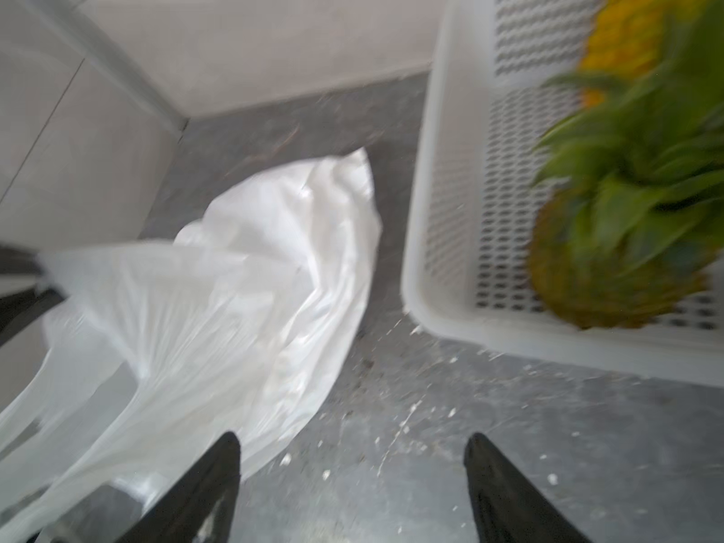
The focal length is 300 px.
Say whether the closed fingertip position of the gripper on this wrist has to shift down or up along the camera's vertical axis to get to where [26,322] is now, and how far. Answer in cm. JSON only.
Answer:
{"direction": "up", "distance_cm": 2.1}

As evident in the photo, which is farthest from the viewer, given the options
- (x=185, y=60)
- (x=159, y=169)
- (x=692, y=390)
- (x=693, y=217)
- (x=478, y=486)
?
(x=159, y=169)

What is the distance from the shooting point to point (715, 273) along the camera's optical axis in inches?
9.67

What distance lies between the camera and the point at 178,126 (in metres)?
0.714

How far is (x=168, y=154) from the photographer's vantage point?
0.717 metres

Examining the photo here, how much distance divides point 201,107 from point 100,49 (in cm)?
18.3

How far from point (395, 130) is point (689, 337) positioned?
1.209ft

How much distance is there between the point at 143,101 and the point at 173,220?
0.951 feet

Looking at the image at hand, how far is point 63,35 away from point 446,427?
0.852 meters

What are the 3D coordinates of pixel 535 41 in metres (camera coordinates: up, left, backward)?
(0.234, -0.190, -0.335)

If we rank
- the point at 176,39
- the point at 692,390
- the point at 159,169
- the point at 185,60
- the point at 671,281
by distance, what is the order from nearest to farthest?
the point at 671,281 < the point at 692,390 < the point at 176,39 < the point at 185,60 < the point at 159,169

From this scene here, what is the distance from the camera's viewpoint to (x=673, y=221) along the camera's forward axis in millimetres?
135

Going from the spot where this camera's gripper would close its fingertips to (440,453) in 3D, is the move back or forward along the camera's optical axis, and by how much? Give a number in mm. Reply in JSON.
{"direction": "forward", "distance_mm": 187}

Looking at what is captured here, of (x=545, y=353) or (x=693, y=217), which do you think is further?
(x=545, y=353)

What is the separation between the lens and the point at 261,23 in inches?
18.69

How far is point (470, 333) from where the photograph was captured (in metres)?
0.207

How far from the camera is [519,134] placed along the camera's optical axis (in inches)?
13.78

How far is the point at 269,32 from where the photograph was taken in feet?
1.595

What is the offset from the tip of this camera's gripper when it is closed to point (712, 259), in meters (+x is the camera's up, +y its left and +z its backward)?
(0.056, -0.165, -0.050)

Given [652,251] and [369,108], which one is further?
[369,108]

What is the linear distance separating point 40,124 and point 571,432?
867 mm

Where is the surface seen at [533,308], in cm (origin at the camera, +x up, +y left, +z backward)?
(-3.2, -16.0, -28.7)

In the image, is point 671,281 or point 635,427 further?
point 635,427

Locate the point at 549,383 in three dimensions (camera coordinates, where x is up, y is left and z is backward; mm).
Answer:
(-92, -163, -268)

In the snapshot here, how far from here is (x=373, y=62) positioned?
1.608 feet

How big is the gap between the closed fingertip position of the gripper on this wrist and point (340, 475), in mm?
259

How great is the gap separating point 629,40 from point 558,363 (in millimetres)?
249
